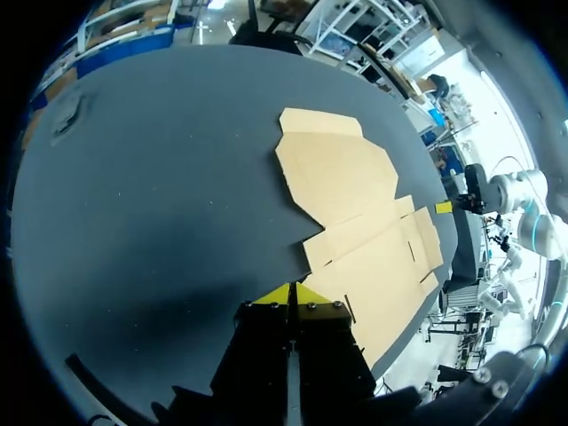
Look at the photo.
The image puts the box seen at [355, 205] at a depth of 26 centimeters.
From the lens, the spot at [193, 358] is about 12 centimeters away.
Ranking the spot at [347, 230] and the spot at [197, 204] by depth, the farther comes out as the spot at [347, 230].
Measured from the camera, the closer of the spot at [414, 150] and the spot at [363, 198] is the spot at [363, 198].
The image puts the spot at [358, 250] at a depth of 24 centimeters.
The scene depth at the spot at [396, 330] is 24 centimeters.
Between the spot at [414, 150] and the spot at [363, 198], the distance is 40 centimeters.
The segment joining the box seen at [355, 205] and the spot at [197, 204] has a length of 21 centimeters.
